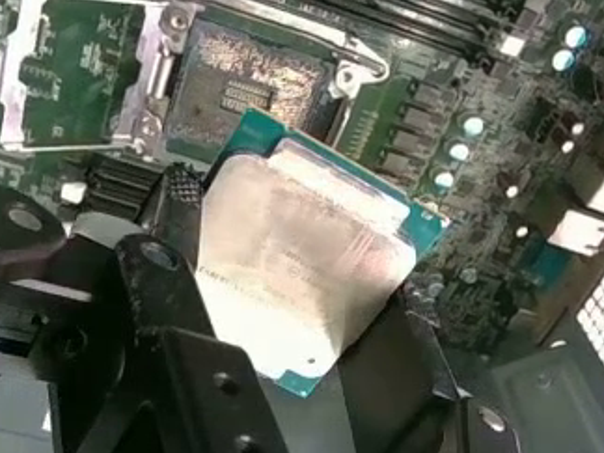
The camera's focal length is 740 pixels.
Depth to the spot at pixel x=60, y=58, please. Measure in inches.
11.8 inches.

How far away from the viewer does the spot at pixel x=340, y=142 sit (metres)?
0.325 metres.

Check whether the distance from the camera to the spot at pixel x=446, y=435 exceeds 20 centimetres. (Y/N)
N.

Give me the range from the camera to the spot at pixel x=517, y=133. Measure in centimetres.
32.8 centimetres.

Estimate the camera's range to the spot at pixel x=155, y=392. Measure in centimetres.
8.4 centimetres.

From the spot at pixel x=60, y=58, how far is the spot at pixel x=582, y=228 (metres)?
0.225 metres.

